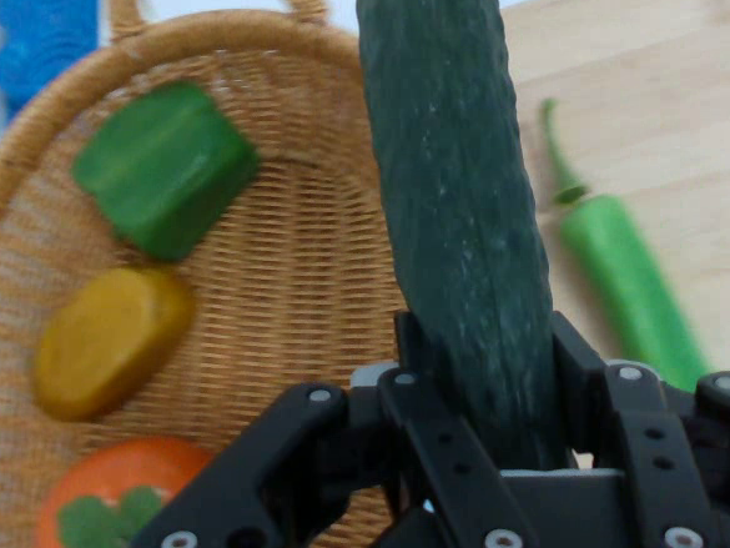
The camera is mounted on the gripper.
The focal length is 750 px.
1. At what distance from the camera does the green pepper at (161, 182) appear? Use centimeters. Just the number.
34.4
2. Does the cucumber at (459, 217) sit beyond the 12 centimeters mark from the camera? Return a boolean.
True
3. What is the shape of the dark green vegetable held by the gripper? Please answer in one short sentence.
It is long and roughly cylindrical.
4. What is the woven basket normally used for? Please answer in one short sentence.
It is normally used for holding or carrying items such as produce.
5. which one closer to camera, the basket at (272, 305) or the tomato at (104, 499)?
tomato
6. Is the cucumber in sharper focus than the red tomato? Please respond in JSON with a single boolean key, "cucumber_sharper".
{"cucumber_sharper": true}
